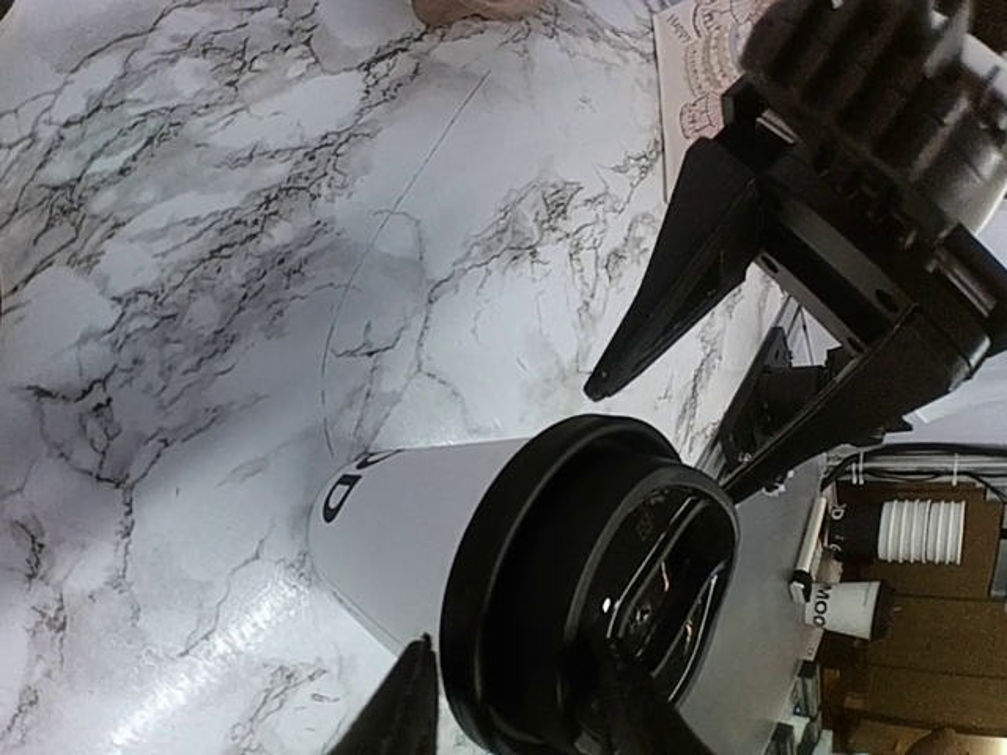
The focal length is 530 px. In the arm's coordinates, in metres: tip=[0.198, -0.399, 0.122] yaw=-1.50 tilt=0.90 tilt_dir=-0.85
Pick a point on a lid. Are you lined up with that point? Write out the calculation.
Lid: pixel (581, 600)
Where the gripper would land if lowered vertically: (518, 664)
Offset right in the image: about 0.003 m
Offset up in the image: about 0.016 m
Image right, in the arm's axes = (cos(yaw), sin(yaw)) = (cos(-1.50), sin(-1.50)) = (0.071, -0.997)
Image up, in the arm's axes = (-sin(yaw), cos(yaw)) = (0.997, 0.071)
Move = offset right * image right + offset up * image up = 0.003 * (0.071, -0.997) + 0.016 * (0.997, 0.071) = (0.016, -0.002) m
Goal = tip + move = (0.198, -0.399) + (0.016, -0.002) = (0.214, -0.401) m
Length of the move = sqrt(0.016^2 + (-0.002)^2) = 0.016 m
Lined up (within 0.02 m)? 0.016 < 0.02, so yes
